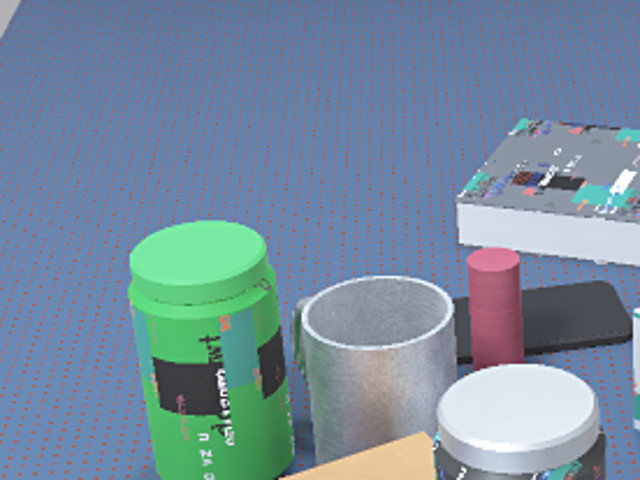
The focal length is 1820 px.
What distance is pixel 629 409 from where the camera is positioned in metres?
1.033

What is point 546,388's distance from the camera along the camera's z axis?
770 millimetres

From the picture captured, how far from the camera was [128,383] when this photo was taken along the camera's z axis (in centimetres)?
111.0

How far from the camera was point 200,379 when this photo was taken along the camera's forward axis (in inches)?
37.45

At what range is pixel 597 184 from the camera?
122.7 cm

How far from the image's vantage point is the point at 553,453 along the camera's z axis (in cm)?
73.5
